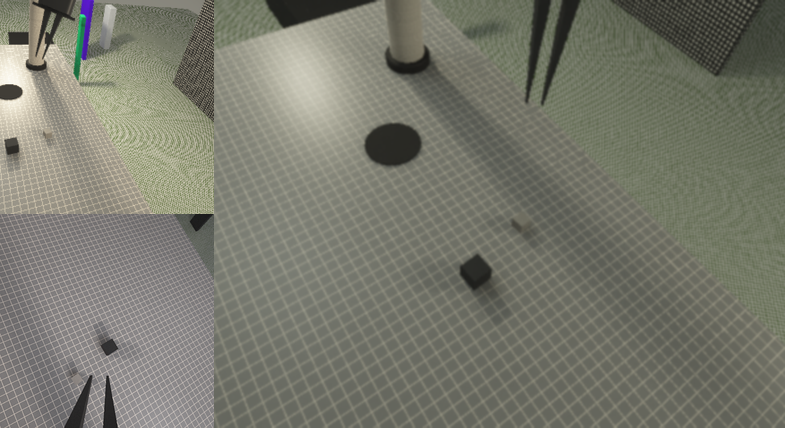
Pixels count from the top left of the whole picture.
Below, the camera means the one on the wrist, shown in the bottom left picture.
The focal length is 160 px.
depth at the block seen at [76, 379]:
40.7cm
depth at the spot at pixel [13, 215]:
50.7cm
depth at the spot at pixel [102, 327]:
47.0cm
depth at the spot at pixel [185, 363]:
48.7cm
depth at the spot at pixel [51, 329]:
44.5cm
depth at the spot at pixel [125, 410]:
42.7cm
